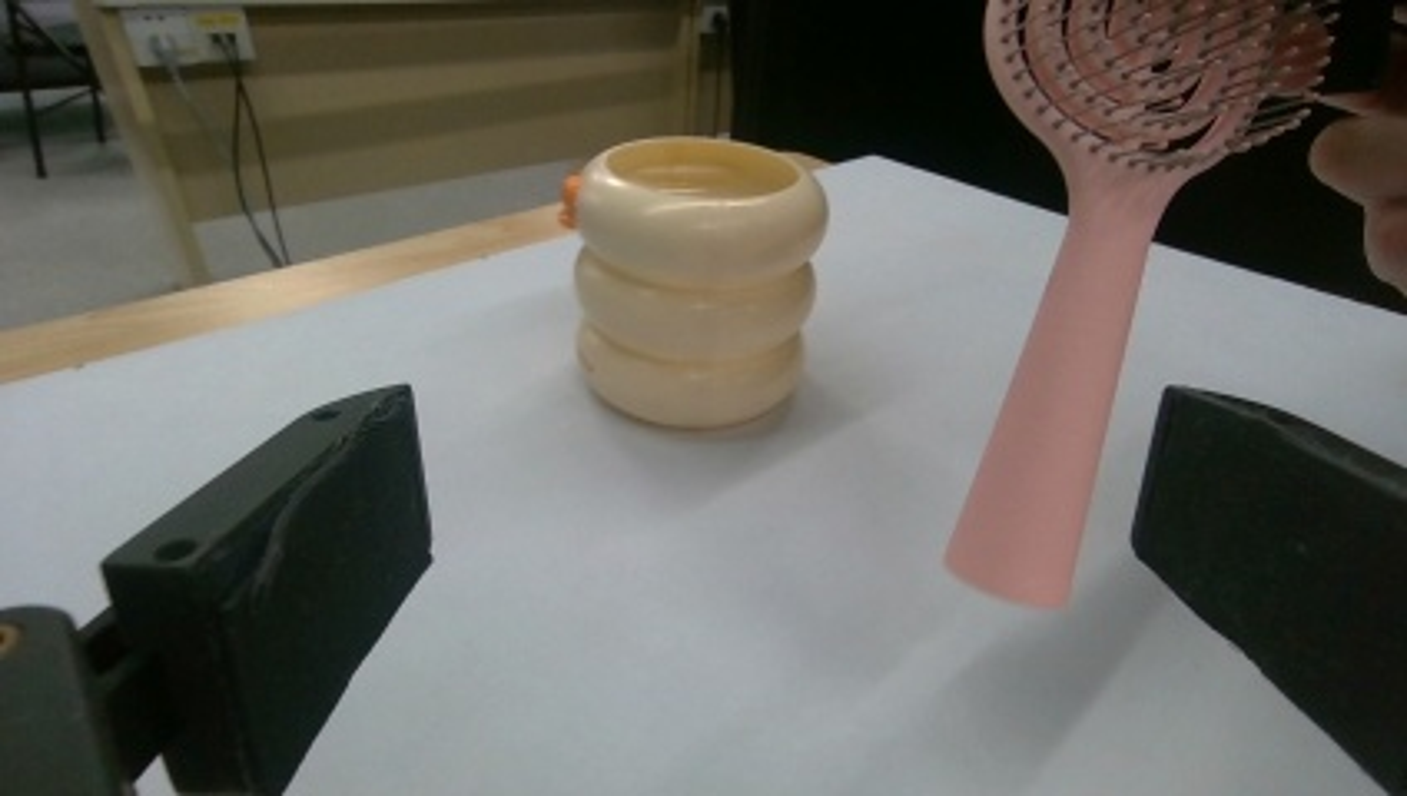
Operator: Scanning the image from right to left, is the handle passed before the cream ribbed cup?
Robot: yes
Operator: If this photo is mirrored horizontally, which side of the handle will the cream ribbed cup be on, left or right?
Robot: right
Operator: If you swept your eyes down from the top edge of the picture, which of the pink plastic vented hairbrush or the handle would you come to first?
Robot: the pink plastic vented hairbrush
